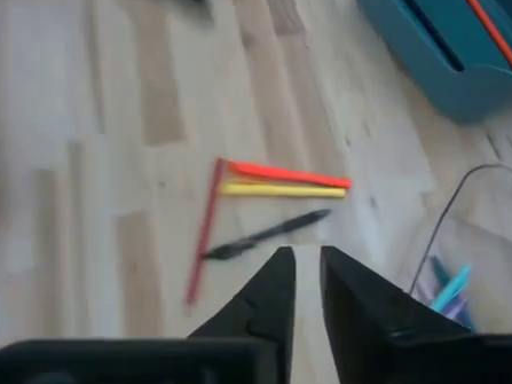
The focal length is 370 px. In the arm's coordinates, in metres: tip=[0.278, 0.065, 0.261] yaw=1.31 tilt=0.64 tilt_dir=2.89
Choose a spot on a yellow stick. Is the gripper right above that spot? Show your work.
Yellow stick: pixel (281, 190)
Going straight down, the gripper lands at: (283, 292)
Offset right in the picture ≈ -0.001 m
Offset up in the picture ≈ 0.106 m
Picture right, in the arm's axes = (cos(yaw), sin(yaw)) = (cos(1.31), sin(1.31)) = (0.258, 0.966)
Picture up, in the arm's axes = (-sin(yaw), cos(yaw)) = (-0.966, 0.258)
Move = offset right × picture right + offset up × picture up = -0.001 × (0.258, 0.966) + 0.106 × (-0.966, 0.258) = (-0.103, 0.026) m
New position = tip + move = (0.278, 0.065) + (-0.103, 0.026) = (0.175, 0.091) m
Distance to move = √((-0.103)² + 0.026²) = 0.106 m
Lined up (within 0.02 m)? 0.106 ≥ 0.02, so no
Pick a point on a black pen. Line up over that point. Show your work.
Black pen: pixel (264, 233)
Going straight down, the gripper lands at: (283, 292)
Offset right in the picture ≈ -0.020 m
Offset up in the picture ≈ 0.060 m
Picture right, in the arm's axes = (cos(yaw), sin(yaw)) = (cos(1.31), sin(1.31)) = (0.258, 0.966)
Picture up, in the arm's axes = (-sin(yaw), cos(yaw)) = (-0.966, 0.258)
Move = offset right × picture right + offset up × picture up = -0.020 × (0.258, 0.966) + 0.060 × (-0.966, 0.258) = (-0.063, -0.004) m
New position = tip + move = (0.278, 0.065) + (-0.063, -0.004) = (0.215, 0.061) m
Distance to move = √((-0.063)² + (-0.004)²) = 0.063 m
Already lined up (within 0.02 m)? 0.063 ≥ 0.02, so no
